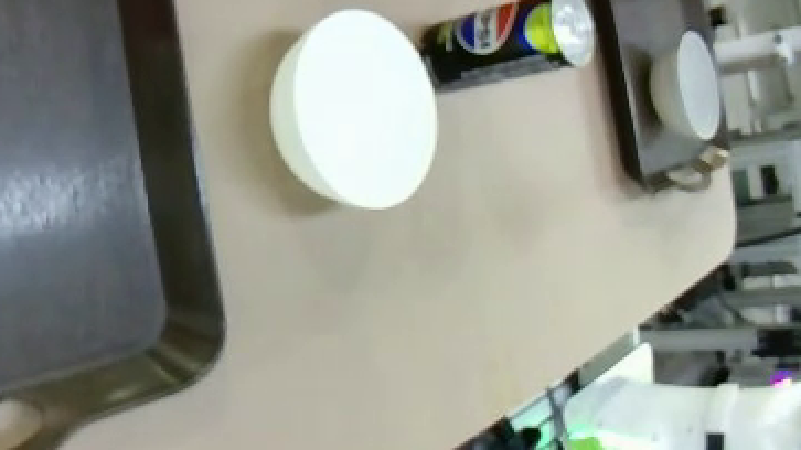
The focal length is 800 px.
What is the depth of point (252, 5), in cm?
46.4
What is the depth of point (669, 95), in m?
0.76
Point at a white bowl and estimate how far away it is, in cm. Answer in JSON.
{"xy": [354, 93], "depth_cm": 44.5}
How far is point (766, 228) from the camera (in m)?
2.17
